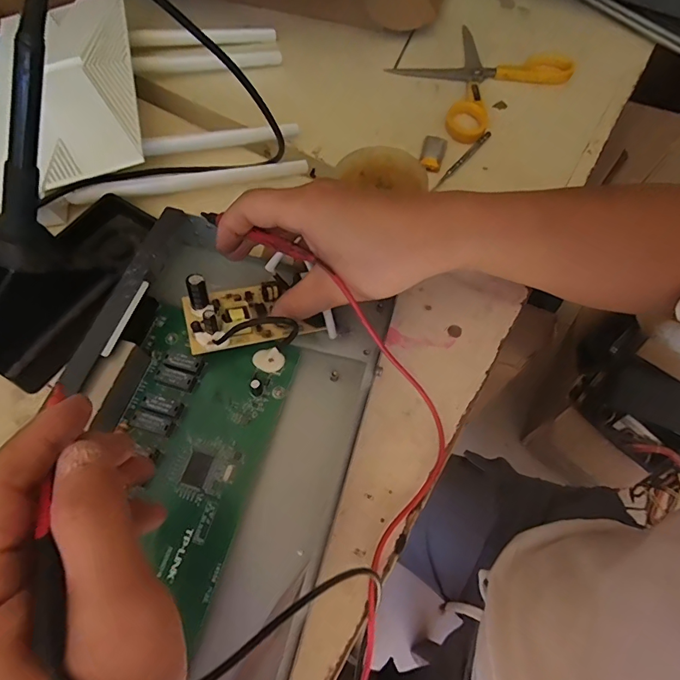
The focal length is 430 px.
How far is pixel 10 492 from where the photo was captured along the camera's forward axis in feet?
0.449

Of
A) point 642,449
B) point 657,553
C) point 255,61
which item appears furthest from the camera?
point 642,449

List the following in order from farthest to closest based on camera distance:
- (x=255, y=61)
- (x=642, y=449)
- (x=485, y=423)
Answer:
(x=485, y=423) → (x=642, y=449) → (x=255, y=61)

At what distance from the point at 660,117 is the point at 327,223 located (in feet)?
2.505

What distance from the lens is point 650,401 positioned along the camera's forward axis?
75.0 centimetres

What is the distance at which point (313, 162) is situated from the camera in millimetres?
407

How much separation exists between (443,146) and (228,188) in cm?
20.3

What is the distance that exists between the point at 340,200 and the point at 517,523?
42.6 centimetres

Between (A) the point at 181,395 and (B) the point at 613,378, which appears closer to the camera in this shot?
(A) the point at 181,395

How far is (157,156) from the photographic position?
383mm

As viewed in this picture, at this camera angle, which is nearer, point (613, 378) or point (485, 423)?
point (613, 378)

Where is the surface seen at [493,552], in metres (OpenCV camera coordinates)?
(0.169, 0.233, 0.477)

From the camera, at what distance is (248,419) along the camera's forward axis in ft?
0.917

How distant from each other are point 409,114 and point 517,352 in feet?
1.507

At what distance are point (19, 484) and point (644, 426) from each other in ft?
2.937

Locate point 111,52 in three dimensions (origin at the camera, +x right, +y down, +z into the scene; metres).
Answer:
(-0.198, -0.250, 0.377)

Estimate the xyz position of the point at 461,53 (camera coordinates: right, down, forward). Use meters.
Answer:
(0.131, -0.307, 0.465)

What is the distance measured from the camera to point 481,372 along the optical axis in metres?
0.305

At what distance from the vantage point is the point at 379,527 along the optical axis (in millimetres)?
261

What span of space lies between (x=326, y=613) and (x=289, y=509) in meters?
0.067

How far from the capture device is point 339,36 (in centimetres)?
48.2

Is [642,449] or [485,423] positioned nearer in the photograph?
[642,449]

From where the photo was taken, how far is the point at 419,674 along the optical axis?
0.495 m
